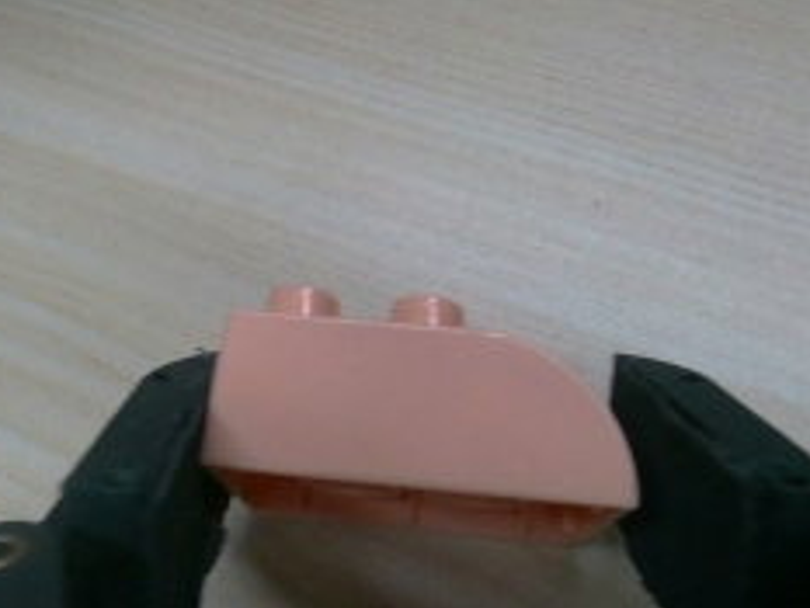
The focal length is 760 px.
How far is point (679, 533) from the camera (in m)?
0.078
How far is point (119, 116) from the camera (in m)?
0.141
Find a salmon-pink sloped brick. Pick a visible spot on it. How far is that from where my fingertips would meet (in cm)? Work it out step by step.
Where the fingertips would meet: pixel (413, 401), depth ≈ 11.2 cm
Salmon-pink sloped brick: pixel (418, 418), depth ≈ 7.9 cm
Forward = object depth - fingertip depth = 7.9 - 11.2 = -3.3 cm
Right of the fingertips ≈ -0.2 cm
Down from the fingertips ≈ 0.0 cm
Total distance = sqrt(forward^2 + right^2 + down^2) = sqrt((-3.3)^2 + (-0.2)^2 + 0.0^2) = 3.3 cm
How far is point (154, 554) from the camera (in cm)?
6.5
